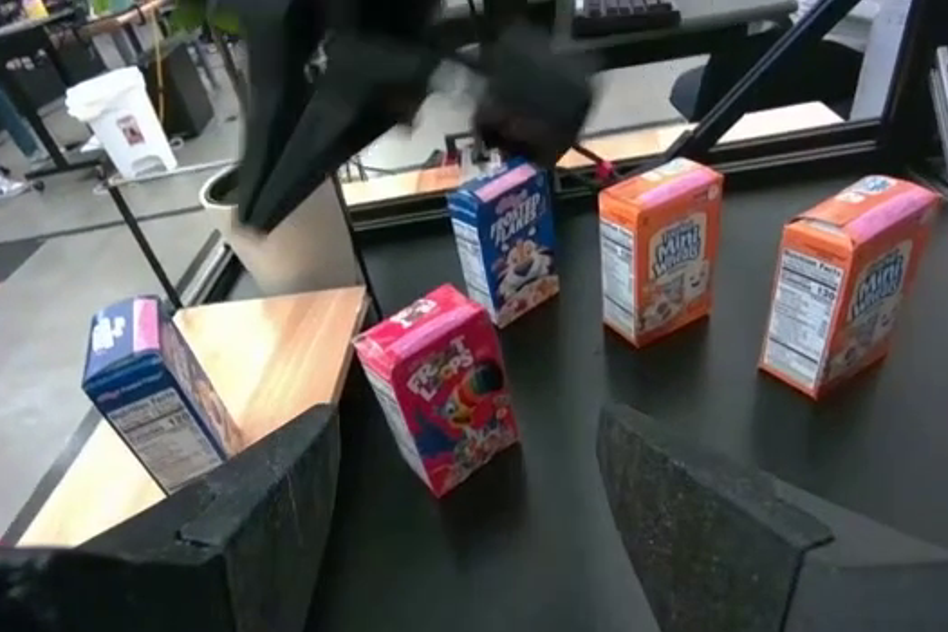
In the photo, the blue cereal box at (502, 204) appears, relative to the orange box at (661, 204), more to the left.
If the orange box at (661, 204) were picked up and set down at the red box at (430, 351), it would have traveled across the image to the left.
Toward the red box at (430, 351), the blue cereal box at (502, 204) must move in the image in this vertical direction: down.
Considering only the image's vertical axis, the way the orange box at (661, 204) lies from the red box at (430, 351) is up.
